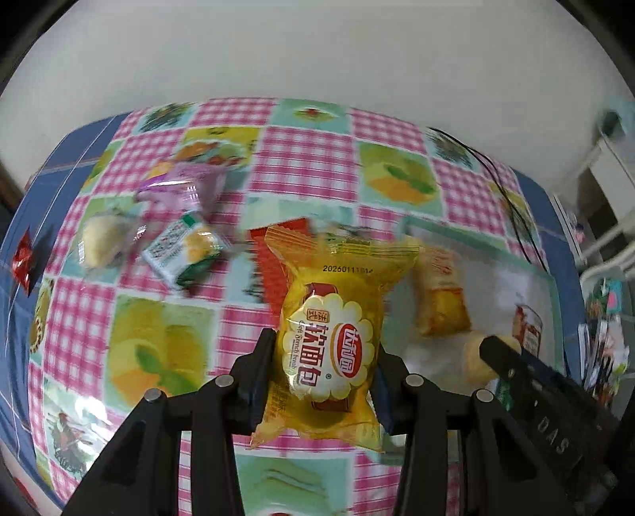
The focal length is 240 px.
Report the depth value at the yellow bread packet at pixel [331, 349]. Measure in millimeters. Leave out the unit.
86
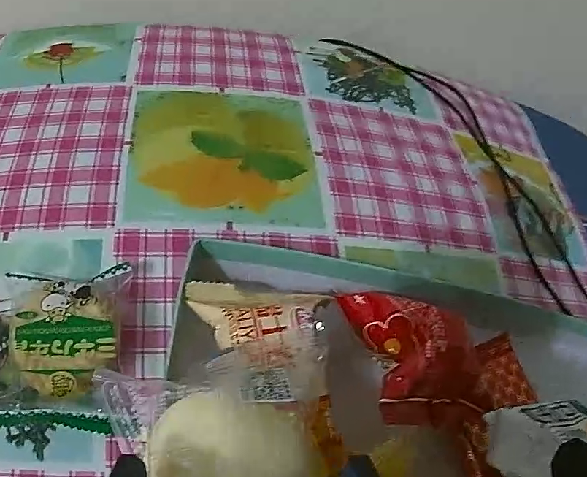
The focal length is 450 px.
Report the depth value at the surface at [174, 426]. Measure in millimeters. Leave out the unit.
124
